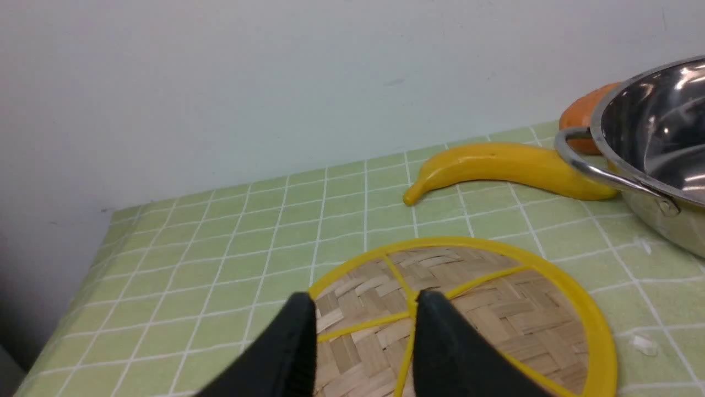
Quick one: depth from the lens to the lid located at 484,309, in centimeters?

Roughly 32.0 cm from the viewpoint.

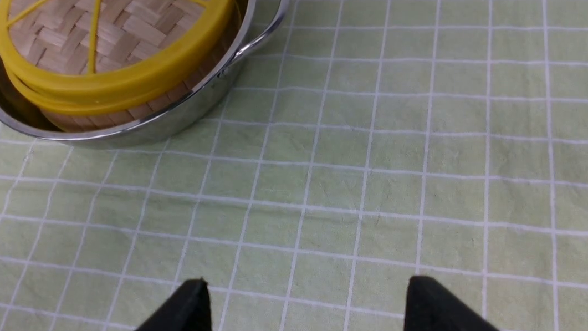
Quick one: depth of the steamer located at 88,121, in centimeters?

Roughly 44.1 cm from the viewpoint.

